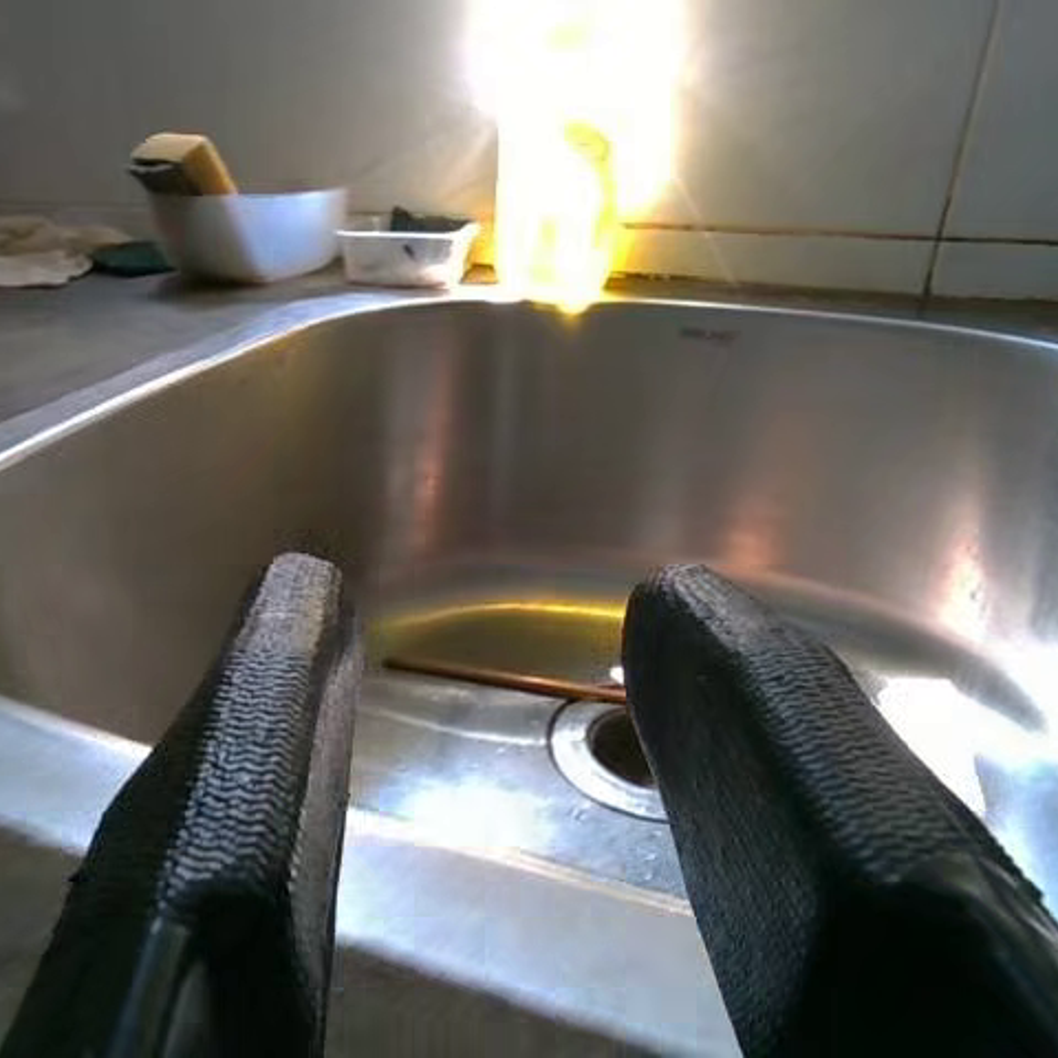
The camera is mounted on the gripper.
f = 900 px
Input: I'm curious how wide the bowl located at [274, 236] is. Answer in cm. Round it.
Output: 5cm
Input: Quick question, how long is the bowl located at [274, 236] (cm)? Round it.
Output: 11cm
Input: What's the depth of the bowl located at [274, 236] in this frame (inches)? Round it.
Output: 21in
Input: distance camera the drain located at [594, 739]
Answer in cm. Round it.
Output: 47cm
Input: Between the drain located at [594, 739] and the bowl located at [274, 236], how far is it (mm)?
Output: 341mm
